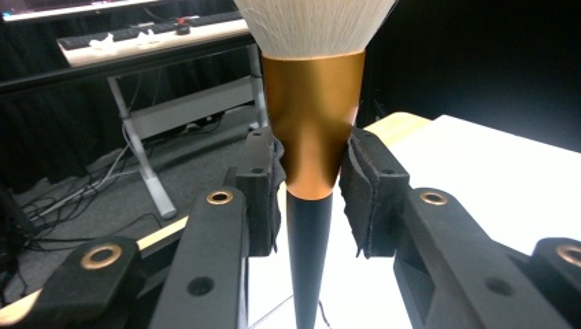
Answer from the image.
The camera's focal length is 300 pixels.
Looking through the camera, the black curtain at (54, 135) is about 161.6 centimetres away.
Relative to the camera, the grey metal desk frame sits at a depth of 160.9 centimetres.
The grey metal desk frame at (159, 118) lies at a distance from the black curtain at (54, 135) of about 59.2 centimetres.
